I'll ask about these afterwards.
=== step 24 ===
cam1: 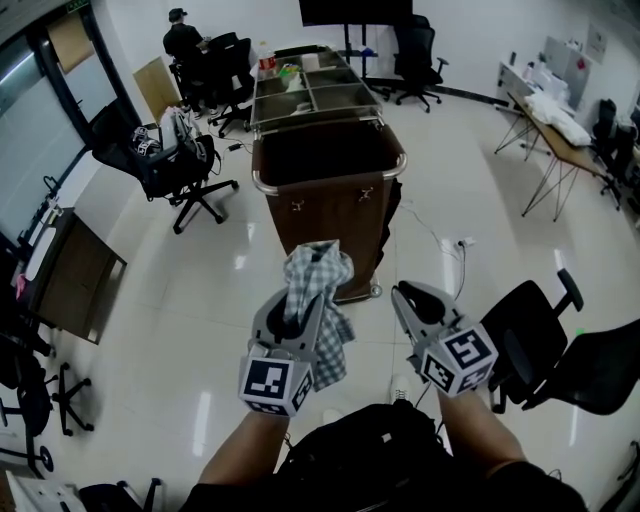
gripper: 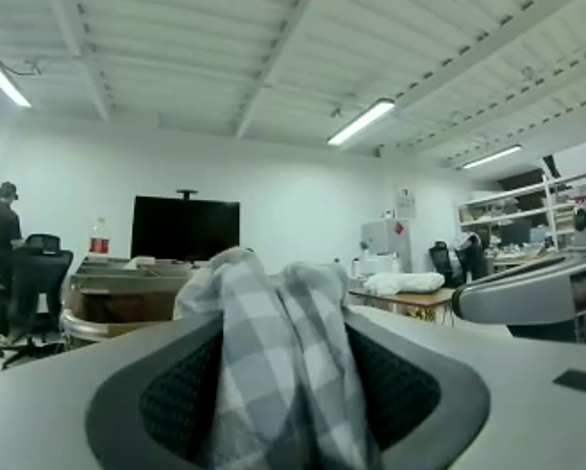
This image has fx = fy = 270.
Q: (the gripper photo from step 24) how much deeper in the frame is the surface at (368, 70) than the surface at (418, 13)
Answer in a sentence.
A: The surface at (368, 70) is farther from the camera than the surface at (418, 13) by 0.84 metres.
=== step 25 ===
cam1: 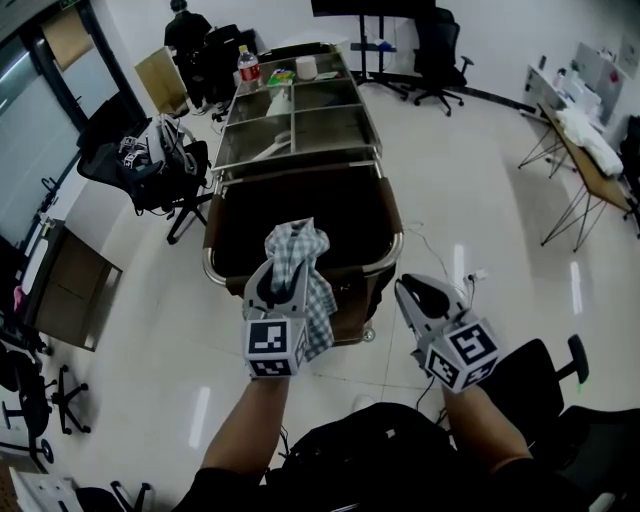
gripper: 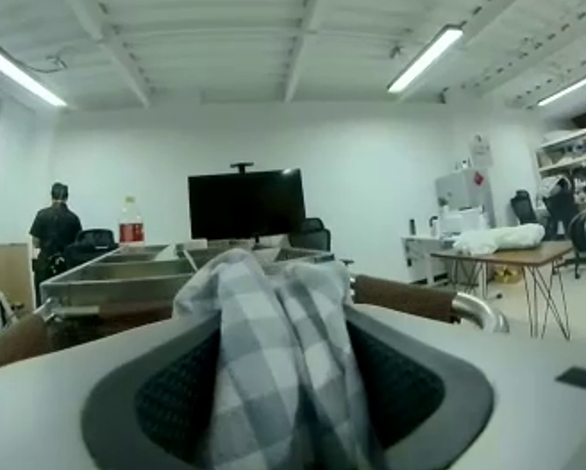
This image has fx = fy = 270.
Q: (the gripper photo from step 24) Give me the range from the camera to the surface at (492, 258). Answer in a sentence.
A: The surface at (492, 258) appears at a camera distance of 3.81 metres.
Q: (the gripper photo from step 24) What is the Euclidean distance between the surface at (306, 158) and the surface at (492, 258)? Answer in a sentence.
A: Measured point to point, the surface at (306, 158) and the surface at (492, 258) are 3.40 metres apart.
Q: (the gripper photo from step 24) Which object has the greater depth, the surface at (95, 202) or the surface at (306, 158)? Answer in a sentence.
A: Of the surface at (95, 202) and the surface at (306, 158), the more distant from the viewpoint is the surface at (306, 158).
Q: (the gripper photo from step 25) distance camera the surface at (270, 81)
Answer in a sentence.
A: Along the camera's viewing axis, the surface at (270, 81) is 3.02 metres out.
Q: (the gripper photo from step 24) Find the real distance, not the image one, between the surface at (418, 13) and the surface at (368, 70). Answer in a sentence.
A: Between the surface at (418, 13) and the surface at (368, 70), the distance is 0.87 metres.
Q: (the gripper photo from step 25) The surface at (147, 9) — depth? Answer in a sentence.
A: The depth of the surface at (147, 9) is 1.53 metres.
